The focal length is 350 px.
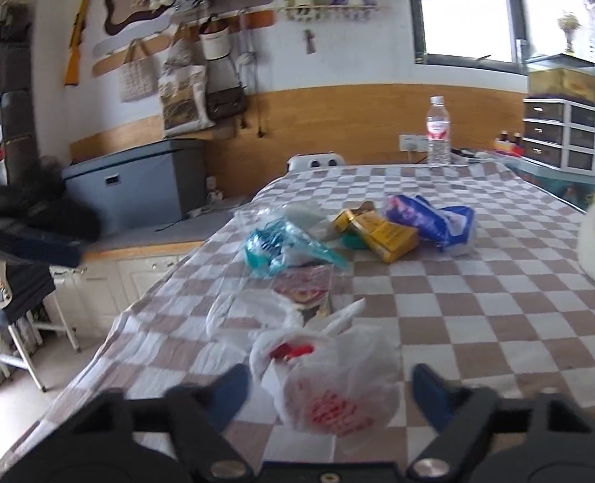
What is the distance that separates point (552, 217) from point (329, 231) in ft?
1.353

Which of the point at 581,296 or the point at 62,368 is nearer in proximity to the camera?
the point at 581,296

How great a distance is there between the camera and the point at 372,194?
2.272ft

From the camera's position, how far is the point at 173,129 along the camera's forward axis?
1672 millimetres

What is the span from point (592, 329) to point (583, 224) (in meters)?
0.174

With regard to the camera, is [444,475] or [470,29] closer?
[444,475]

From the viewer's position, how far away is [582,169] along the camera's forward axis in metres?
1.000

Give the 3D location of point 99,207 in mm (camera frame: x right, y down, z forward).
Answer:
(-1018, -201, 1573)

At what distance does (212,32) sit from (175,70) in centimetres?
27.2

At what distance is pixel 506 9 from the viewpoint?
134.8 centimetres

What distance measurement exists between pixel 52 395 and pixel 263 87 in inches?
70.92

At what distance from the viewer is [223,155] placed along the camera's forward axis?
1.768 metres

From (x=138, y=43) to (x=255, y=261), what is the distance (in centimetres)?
194.0

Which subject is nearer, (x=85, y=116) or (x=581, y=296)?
(x=581, y=296)

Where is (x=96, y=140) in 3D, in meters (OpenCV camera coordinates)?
(-1.268, -0.664, 1.855)

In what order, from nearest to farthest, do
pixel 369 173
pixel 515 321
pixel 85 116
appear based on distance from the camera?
pixel 515 321
pixel 369 173
pixel 85 116

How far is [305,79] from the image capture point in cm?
159.4

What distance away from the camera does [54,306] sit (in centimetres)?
160.9

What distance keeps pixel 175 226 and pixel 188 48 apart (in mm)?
946

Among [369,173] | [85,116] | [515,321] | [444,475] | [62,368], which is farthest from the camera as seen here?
[85,116]

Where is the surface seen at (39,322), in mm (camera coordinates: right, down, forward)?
(-1550, 410, 1593)

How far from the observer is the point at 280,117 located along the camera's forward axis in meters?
1.671

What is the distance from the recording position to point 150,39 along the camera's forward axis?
1.611m
